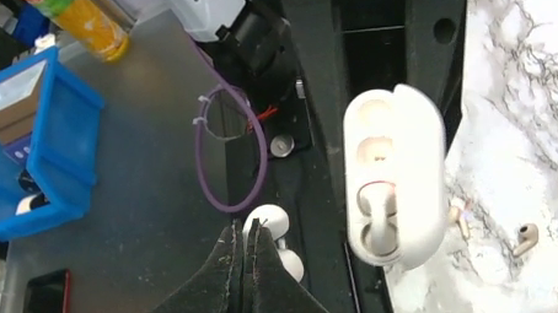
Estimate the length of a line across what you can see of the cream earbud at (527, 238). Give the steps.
Physical size ≈ 2.8 cm
Opposite edges: (523, 254), (532, 223)
Apparent size = √((532 − 523)² + (254 − 223)²) = 32 px
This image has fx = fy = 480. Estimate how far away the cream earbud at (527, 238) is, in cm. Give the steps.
Depth = focal length × physical size ÷ apparent size = 480 × 2.8 ÷ 32 = 42.0 cm
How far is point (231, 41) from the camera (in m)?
0.48
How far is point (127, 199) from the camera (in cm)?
65.3
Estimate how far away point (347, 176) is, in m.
0.19
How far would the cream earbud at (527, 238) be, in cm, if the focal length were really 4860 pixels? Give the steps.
Depth = focal length × physical size ÷ apparent size = 4860 × 2.8 ÷ 32 = 425.2 cm
